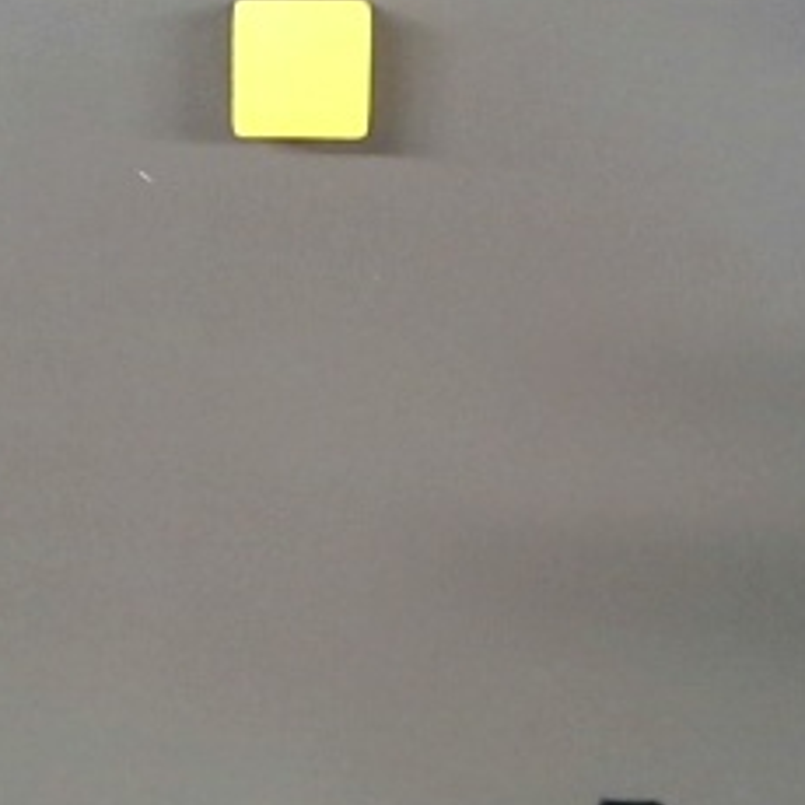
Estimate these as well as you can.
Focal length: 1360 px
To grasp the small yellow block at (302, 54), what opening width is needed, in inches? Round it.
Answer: Approximately 2 inches.
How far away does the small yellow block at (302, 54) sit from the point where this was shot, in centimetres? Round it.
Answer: Approximately 49 centimetres.
